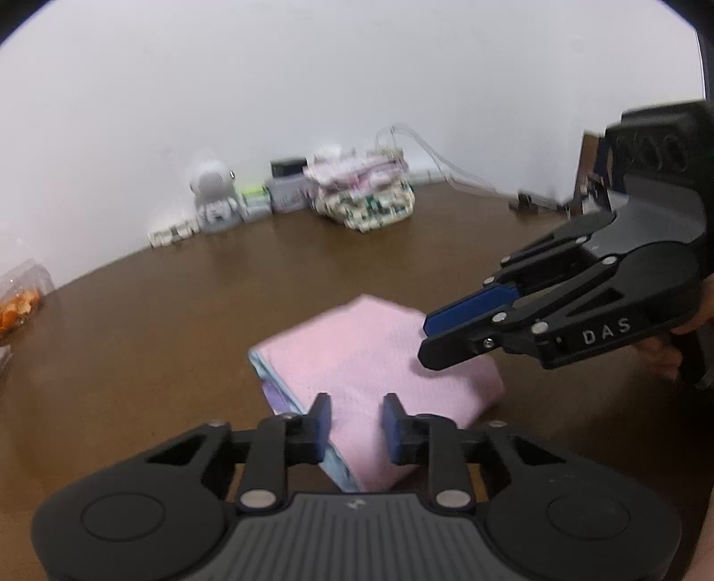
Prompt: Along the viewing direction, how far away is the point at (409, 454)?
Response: 0.099 m

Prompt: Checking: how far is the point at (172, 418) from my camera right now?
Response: 0.211 m

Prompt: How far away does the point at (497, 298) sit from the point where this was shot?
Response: 0.173 m

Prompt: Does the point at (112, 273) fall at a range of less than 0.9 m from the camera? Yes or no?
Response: yes

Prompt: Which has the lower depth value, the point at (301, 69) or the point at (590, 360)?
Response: the point at (590, 360)

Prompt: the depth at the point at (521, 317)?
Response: 0.129 m

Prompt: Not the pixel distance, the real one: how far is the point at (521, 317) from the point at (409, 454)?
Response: 0.076 m

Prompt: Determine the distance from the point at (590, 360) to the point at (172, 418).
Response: 0.330 m

